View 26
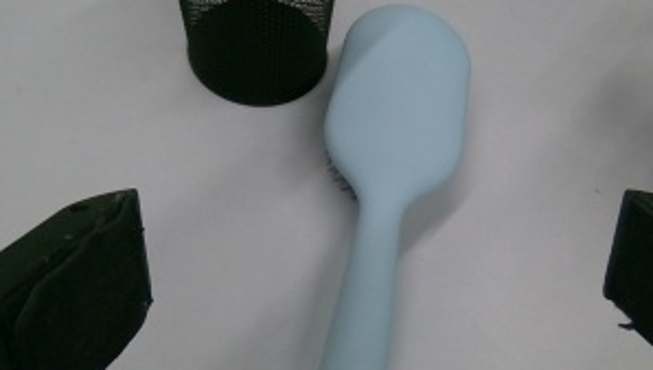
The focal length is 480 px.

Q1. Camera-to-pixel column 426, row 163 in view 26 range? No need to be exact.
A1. 23 centimetres

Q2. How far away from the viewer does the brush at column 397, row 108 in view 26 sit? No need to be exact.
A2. 24 centimetres

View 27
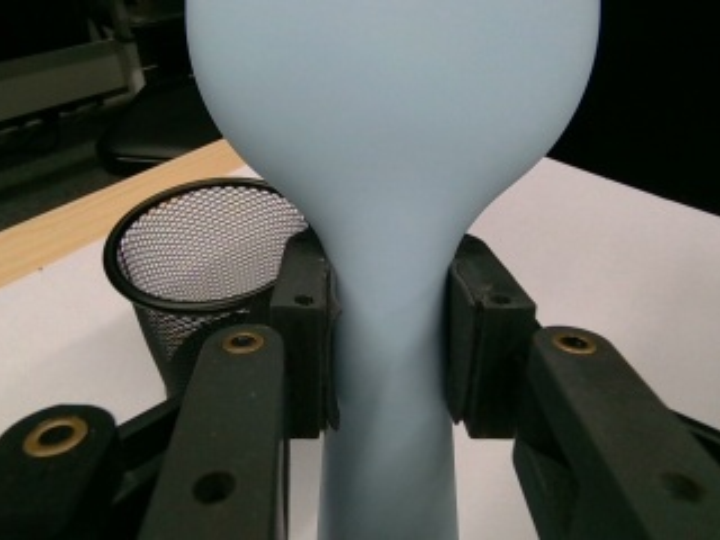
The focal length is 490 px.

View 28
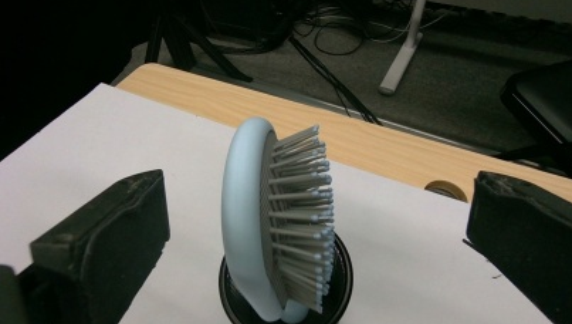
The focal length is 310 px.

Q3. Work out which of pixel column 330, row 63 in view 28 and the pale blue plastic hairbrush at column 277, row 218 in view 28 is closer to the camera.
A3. The pale blue plastic hairbrush at column 277, row 218 in view 28

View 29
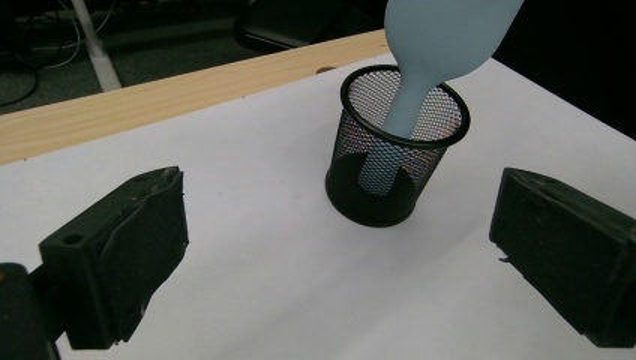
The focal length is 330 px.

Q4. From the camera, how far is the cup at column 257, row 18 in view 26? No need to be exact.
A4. 22 centimetres

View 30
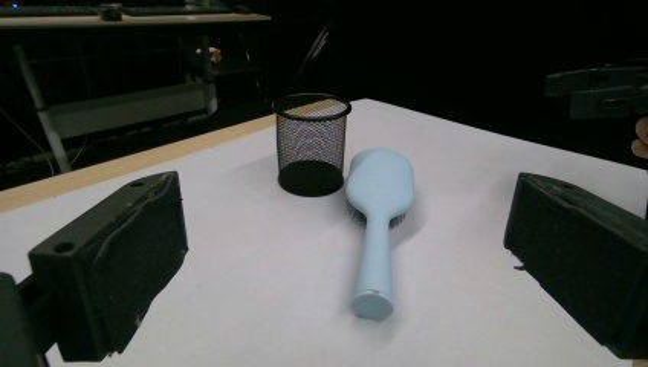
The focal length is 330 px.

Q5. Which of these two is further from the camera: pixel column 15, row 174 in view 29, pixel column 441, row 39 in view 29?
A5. Pixel column 15, row 174 in view 29

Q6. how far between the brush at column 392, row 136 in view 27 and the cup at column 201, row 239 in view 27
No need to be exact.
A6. 18 centimetres

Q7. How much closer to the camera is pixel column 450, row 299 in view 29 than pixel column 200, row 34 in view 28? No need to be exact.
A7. 119 centimetres

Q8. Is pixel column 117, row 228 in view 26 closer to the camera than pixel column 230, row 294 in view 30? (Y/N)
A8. Y

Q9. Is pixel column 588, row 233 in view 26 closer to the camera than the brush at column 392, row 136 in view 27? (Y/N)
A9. N

